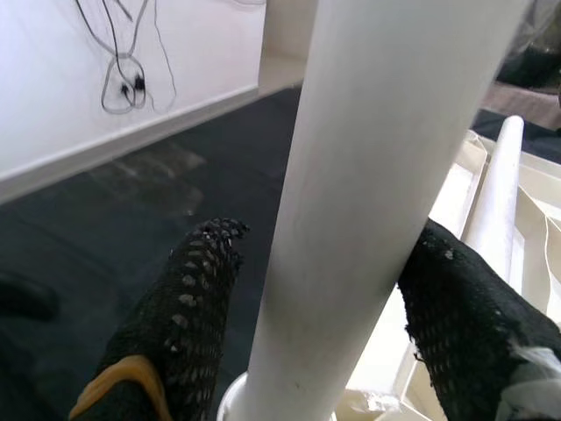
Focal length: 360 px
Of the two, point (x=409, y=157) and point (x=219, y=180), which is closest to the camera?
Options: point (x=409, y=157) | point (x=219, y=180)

point (x=409, y=157)

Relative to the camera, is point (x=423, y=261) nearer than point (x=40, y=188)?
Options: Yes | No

Yes

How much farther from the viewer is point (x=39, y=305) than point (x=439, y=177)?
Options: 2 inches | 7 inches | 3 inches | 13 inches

7 inches

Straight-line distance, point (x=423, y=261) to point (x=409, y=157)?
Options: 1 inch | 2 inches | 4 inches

1 inch

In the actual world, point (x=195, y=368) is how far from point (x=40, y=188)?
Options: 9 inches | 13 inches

13 inches

